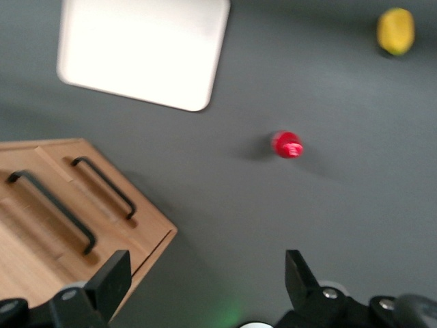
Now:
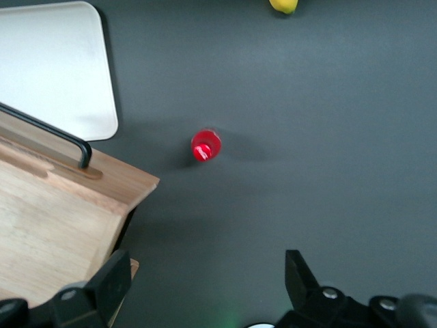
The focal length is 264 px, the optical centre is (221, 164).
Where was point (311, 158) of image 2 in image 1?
[366, 189]
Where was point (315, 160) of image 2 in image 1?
[370, 192]
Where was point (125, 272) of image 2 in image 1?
on the gripper
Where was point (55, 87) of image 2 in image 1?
[165, 52]
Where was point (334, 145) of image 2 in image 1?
[392, 185]
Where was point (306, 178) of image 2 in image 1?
[355, 205]
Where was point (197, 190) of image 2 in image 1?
[254, 183]
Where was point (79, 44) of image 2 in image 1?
[199, 23]
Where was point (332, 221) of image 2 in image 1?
[365, 253]
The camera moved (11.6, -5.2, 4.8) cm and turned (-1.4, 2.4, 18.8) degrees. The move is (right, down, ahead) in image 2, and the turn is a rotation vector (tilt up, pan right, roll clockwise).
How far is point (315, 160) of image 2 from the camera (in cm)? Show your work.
Same point in image 1: (370, 192)
Lens distortion: small
With the camera's turn undone = (370, 192) rotated by (1.4, -2.4, -18.8) degrees = (356, 138)
Parallax in x = 356 − 315 = 41 px
Pixels from centre = 356 − 221 = 135 px
Depth = (focal length × move right − pixels from centre × move ahead) / parallax = (264 × 11.6 − 135 × 4.8) / 41 = (3062.4 − 648) / 41 = 2414.4 / 41 = 58.9 cm
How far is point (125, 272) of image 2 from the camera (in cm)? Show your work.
Same point in image 1: it moves with the camera, so can't triangulate
Depth by eye ≈ 13.5 cm
